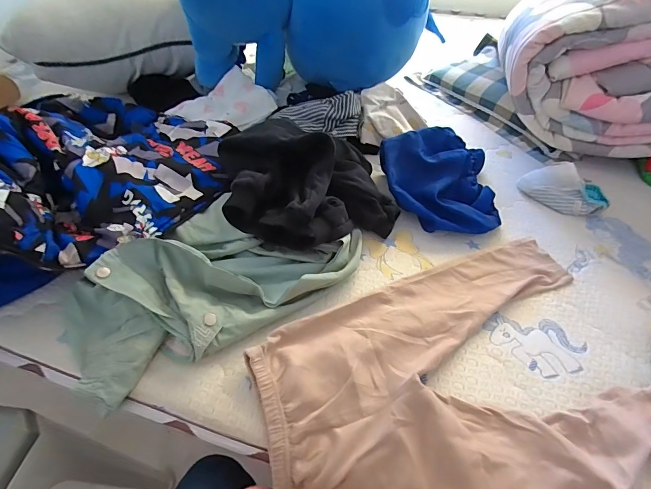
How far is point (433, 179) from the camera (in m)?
0.67
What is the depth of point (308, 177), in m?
0.60
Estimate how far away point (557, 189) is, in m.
0.71
